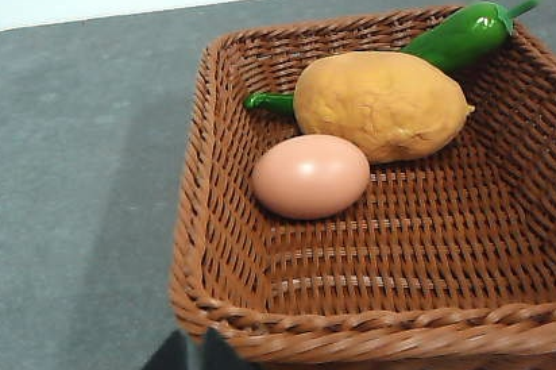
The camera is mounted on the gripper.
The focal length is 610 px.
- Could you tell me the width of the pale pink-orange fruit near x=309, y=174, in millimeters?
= 43
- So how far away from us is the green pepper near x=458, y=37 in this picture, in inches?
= 14
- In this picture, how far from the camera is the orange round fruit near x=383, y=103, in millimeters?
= 321
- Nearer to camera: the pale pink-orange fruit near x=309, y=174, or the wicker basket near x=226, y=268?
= wicker basket
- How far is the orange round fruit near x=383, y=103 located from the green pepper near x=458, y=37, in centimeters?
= 9
